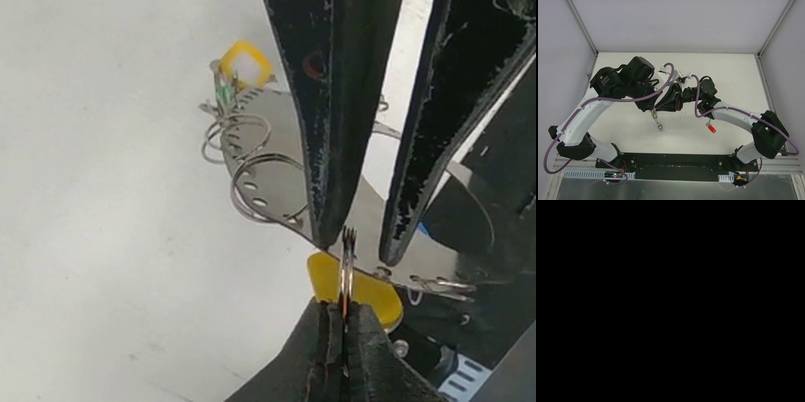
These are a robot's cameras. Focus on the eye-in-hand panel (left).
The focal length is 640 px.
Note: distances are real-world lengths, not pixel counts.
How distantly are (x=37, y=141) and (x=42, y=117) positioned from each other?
1.8 cm

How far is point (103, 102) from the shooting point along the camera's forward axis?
447 millimetres

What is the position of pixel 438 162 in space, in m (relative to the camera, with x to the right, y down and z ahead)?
(0.032, -0.007, 0.117)

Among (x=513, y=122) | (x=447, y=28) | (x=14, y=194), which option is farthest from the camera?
(x=14, y=194)

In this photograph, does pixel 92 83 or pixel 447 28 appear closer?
pixel 447 28

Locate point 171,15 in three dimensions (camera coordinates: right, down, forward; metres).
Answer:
(-0.061, -0.119, 0.426)

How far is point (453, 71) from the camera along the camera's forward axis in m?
0.101

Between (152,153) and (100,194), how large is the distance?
0.161 ft

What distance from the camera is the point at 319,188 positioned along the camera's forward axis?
0.141 metres

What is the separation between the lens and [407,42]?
41.9 centimetres

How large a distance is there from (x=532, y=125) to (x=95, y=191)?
0.311 meters

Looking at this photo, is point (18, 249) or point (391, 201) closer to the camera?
point (391, 201)

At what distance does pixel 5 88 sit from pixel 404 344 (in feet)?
1.103

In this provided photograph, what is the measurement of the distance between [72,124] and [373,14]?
0.362m

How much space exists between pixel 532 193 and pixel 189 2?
0.272 m

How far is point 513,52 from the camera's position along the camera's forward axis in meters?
0.094

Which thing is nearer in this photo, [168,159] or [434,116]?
[434,116]

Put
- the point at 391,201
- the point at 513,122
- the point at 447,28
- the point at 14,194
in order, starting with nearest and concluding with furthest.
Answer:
the point at 447,28
the point at 391,201
the point at 513,122
the point at 14,194

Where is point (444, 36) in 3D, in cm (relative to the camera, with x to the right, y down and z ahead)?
(2.7, -2.6, 9.6)

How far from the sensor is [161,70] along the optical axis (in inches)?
17.23

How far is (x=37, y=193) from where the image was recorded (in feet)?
1.539

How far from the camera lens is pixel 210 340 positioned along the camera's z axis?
1.625 ft

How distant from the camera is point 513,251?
1.500ft
